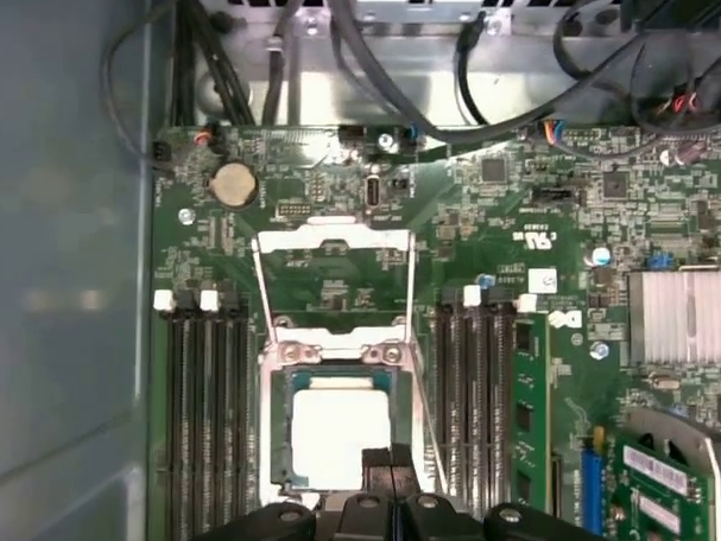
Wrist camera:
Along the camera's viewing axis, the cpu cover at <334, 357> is 21 cm out.
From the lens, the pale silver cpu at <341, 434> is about 21 cm away.
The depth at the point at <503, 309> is 21 cm.
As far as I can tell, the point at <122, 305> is 20 cm from the camera.
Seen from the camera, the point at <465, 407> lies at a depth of 21 cm.
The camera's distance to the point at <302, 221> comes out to 22 cm.
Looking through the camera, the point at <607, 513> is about 20 cm away.
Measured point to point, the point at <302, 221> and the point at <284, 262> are 2 cm apart.
